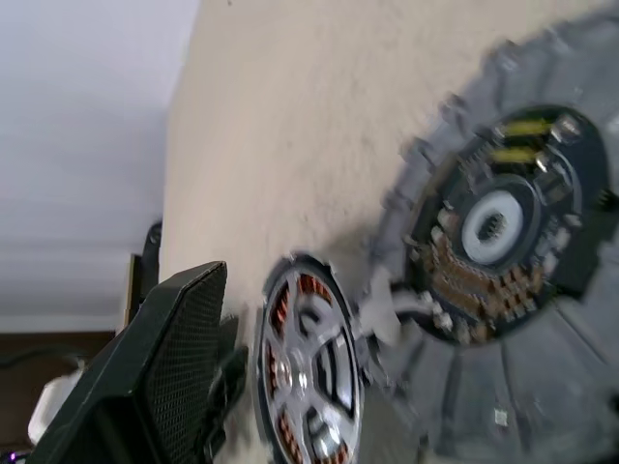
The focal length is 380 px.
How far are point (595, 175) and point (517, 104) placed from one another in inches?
1.13

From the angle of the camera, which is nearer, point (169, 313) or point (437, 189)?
point (169, 313)

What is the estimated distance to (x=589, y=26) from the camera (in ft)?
0.278

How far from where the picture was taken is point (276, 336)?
0.512ft

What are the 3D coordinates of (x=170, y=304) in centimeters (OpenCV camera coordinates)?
(-2.6, 1.4, 7.3)

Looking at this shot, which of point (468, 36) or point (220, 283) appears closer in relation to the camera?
point (220, 283)

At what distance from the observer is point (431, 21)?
15.9cm

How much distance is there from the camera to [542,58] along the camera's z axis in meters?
0.093

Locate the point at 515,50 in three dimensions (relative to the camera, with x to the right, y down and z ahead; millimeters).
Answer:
(56, -48, 100)

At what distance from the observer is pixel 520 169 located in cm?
9.7

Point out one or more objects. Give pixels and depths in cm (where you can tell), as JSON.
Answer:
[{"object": "lid", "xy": [503, 262], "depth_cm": 9.9}, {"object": "spoked rotor", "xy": [314, 362]}]

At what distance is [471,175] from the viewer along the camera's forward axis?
0.361ft

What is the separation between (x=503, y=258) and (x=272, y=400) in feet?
0.350

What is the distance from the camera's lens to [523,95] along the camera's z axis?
0.097 meters

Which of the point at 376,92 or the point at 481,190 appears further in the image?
the point at 376,92

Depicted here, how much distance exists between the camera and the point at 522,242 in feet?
0.309

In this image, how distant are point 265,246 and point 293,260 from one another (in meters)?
0.135

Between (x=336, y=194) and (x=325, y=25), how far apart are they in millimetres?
113
